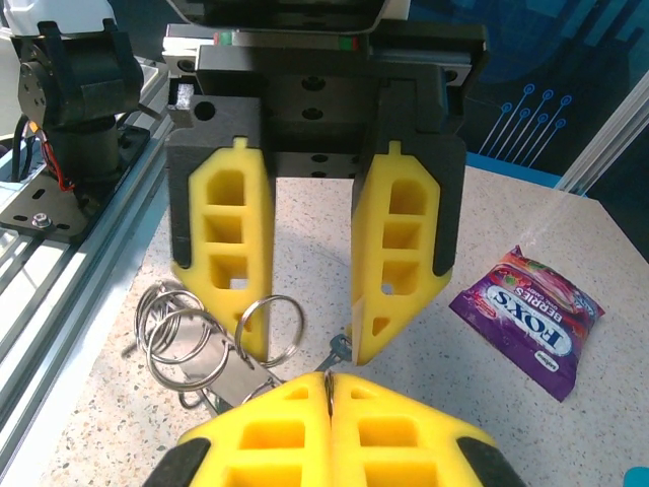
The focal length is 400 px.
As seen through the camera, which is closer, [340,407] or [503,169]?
[340,407]

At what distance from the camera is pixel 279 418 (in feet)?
0.234

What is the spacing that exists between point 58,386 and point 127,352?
1.85 inches

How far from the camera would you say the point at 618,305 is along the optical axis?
51.6cm

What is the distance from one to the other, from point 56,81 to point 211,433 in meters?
0.347

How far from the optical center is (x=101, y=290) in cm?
33.8

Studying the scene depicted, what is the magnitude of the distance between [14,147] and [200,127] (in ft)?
1.326

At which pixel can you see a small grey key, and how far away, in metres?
(339, 350), 0.351 metres

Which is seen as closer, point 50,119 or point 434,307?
point 50,119

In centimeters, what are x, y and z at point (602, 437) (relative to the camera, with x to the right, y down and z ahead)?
(25.5, 17.5, 36.2)

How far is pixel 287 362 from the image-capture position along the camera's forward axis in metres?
0.331

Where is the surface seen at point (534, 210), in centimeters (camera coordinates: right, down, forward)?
(33.9, -6.0, 64.0)

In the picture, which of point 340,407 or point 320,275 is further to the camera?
point 320,275

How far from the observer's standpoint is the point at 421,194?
0.375ft

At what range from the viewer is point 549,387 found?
38.2cm

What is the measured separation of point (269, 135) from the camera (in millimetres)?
134

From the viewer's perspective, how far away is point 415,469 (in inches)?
2.31

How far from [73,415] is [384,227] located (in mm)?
261
